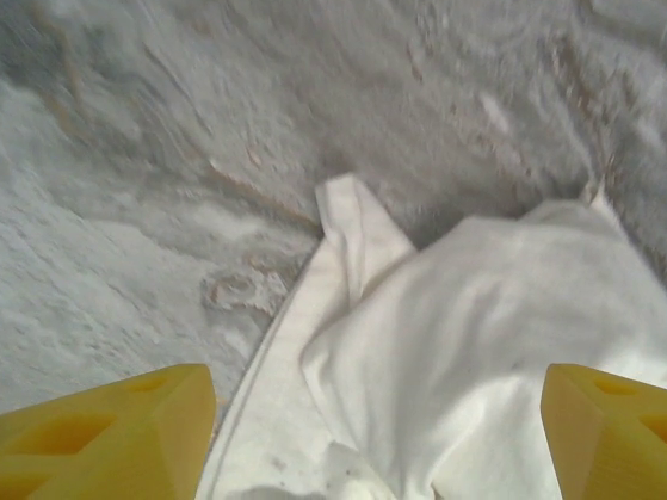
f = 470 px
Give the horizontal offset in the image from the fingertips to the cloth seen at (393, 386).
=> 9 millimetres right.
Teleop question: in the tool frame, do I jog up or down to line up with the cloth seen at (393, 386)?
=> Down.
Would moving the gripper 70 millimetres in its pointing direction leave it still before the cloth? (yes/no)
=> Yes.
